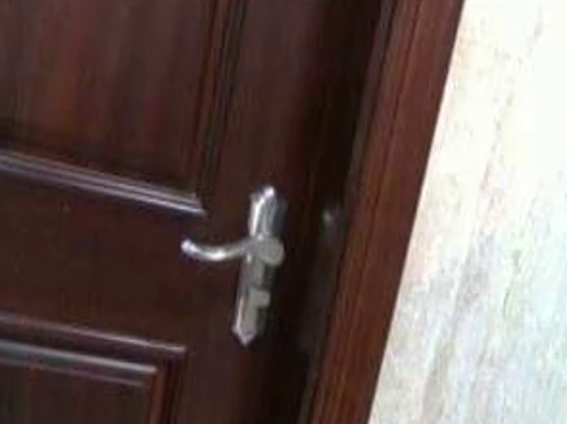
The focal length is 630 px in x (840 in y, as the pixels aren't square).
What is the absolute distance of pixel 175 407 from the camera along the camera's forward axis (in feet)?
2.53

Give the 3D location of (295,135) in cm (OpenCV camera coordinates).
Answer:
(1.1, -6.8, 75.8)

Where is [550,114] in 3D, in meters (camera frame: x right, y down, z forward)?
(0.290, -0.079, 0.740)

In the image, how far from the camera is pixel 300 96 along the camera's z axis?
75.2 cm

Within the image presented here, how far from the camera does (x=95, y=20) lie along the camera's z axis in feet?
2.22

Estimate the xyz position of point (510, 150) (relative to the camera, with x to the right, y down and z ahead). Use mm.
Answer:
(246, -49, 733)

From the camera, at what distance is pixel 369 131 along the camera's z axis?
67.4 centimetres

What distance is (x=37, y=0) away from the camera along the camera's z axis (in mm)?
657

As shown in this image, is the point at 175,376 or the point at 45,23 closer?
the point at 45,23

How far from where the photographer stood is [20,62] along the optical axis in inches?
26.03

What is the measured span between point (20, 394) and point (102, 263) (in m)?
0.16

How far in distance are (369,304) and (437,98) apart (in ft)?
0.57

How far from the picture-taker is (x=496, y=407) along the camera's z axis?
78.7cm

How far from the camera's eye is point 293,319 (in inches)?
30.00

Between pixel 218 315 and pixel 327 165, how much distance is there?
19.0 centimetres

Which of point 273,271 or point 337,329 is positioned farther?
point 273,271

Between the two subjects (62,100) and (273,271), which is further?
(273,271)

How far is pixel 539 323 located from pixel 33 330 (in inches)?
23.62

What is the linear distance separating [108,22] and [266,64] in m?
0.18

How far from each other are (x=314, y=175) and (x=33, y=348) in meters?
0.37

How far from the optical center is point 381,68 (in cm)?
67.1
